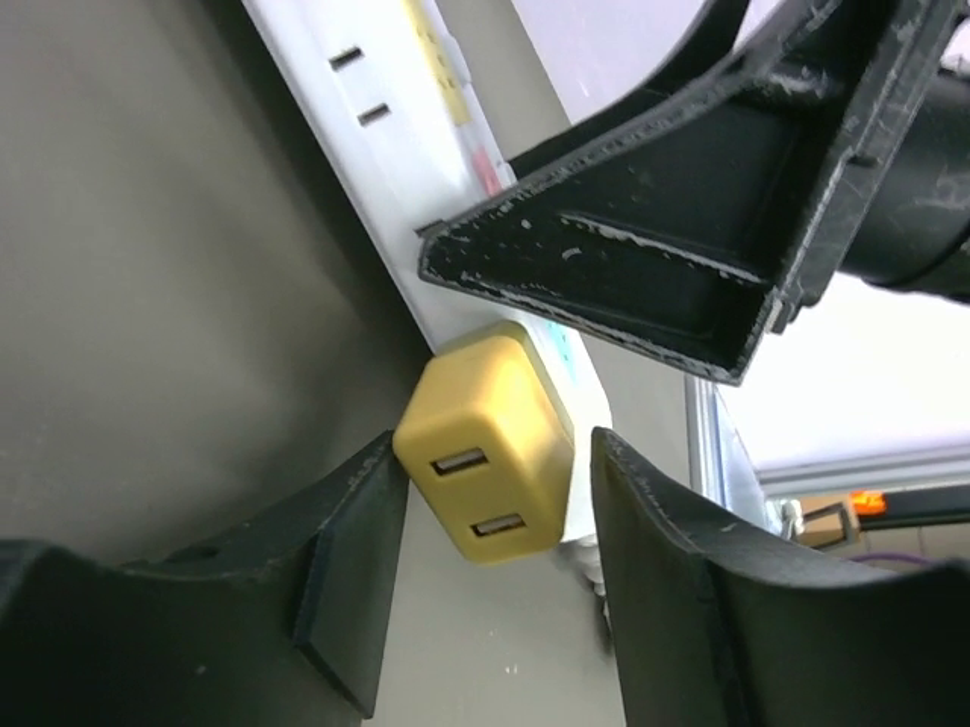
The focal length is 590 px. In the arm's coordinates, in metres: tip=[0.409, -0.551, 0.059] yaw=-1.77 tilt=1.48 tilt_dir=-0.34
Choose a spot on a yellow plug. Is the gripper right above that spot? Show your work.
Yellow plug: at (485, 456)
Going straight down, the gripper lands at: (496, 440)
Gap right in the picture ≈ -0.020 m
Gap up in the picture ≈ -0.013 m
Picture right, in the arm's axes = (cos(yaw), sin(yaw)) = (cos(-1.77), sin(-1.77)) = (-0.198, -0.980)
Picture up, in the arm's axes = (-sin(yaw), cos(yaw)) = (0.980, -0.198)
Move = gap right * picture right + gap up * picture up = -0.020 * (-0.198, -0.980) + (-0.013) * (0.980, -0.198) = (-0.009, 0.022) m
New position = tip + move = (0.409, -0.551) + (-0.009, 0.022) = (0.400, -0.529) m
Length of the move = sqrt((-0.009)^2 + 0.022^2) = 0.024 m
Lined up (within 0.02 m)? 0.024 >= 0.02, so no
